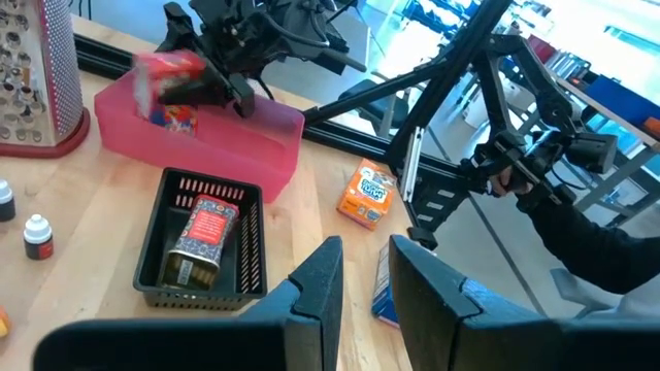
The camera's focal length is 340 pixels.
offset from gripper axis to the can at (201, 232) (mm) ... left 133; down 88
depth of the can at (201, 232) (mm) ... 309
